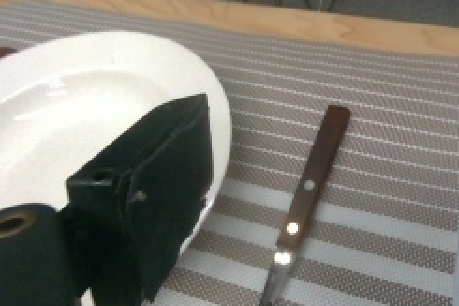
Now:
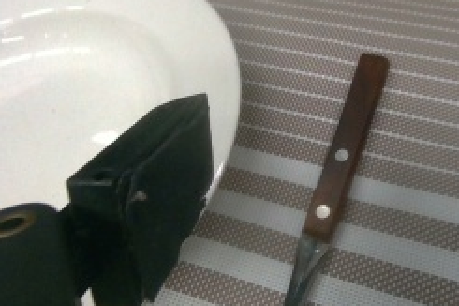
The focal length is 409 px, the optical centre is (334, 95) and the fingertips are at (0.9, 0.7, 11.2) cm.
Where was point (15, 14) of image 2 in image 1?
[56, 72]
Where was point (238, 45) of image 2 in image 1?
[231, 98]
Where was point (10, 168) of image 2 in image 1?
[47, 196]
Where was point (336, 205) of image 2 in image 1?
[303, 223]
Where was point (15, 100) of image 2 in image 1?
[54, 141]
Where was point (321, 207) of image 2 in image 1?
[291, 224]
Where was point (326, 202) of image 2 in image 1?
[295, 220]
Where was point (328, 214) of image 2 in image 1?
[297, 230]
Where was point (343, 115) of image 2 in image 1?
[312, 153]
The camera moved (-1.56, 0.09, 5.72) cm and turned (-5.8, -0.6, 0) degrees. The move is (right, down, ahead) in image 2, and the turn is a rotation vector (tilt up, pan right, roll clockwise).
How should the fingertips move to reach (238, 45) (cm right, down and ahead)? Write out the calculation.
Match in image 1: (231, 98)
Lens distortion: small, but the parallax is too slight for a reliable depth
Depth by eye ≈ 24.1 cm
Right of the camera = (x - centre x) * depth / focal length = (238 - 334) * 24.1 / 409 = -5.7 cm
Down from the camera = (y - centre y) * depth / focal length = (45 - 95) * 24.1 / 409 = -2.9 cm
From the fingertips = (right, down, depth) - fingertips = (-5.7, -2.9, 24.1) - (0.9, 0.7, 11.2) = (-6.6, -3.6, 12.9) cm
If I closed now, would that point be between the fingertips? no
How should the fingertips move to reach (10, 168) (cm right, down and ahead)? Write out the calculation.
Match in image 1: (47, 196)
Lens distortion: small
With the camera's turn undone = (47, 196) rotated by (5.8, 0.6, 0) degrees = (59, 152)
Disparity in x = 59 - 10 = 49 px
Pixels from centre = 59 - 334 = -275 px
Depth = (focal length * move right - pixels from centre * move ahead) / disparity = (409 * (-1.56) - (-275) * 5.72) / 49 = (-638.04 - (-1573)) / 49 = 934.96 / 49 = 19.1 cm
Right of the camera ≈ -15.4 cm
Down from the camera ≈ 3.4 cm
From the fingertips = (right, down, depth) - fingertips = (-15.4, 3.4, 19.1) - (0.9, 0.7, 11.2) = (-16.3, 2.7, 7.9) cm
If I closed now, would that point be between the fingertips? no
